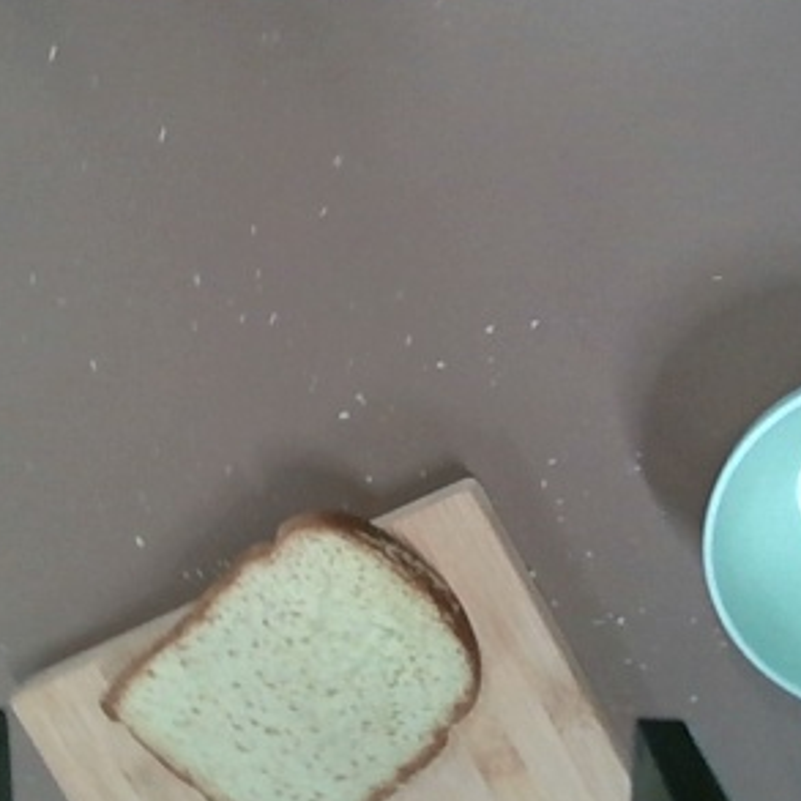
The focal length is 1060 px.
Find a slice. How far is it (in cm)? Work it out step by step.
Pixel: (318, 679)
Edges: (217, 586), (406, 780)
Size in pixels = sqrt((406 - 217)^2 + (780 - 586)^2) = 271 px
Real size ≈ 10.6 cm
Depth = focal length * real size / size in pixels = 1060 * 10.6 / 271 = 41.5 cm
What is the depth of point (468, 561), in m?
0.409
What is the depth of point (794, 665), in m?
0.355
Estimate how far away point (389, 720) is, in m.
0.410
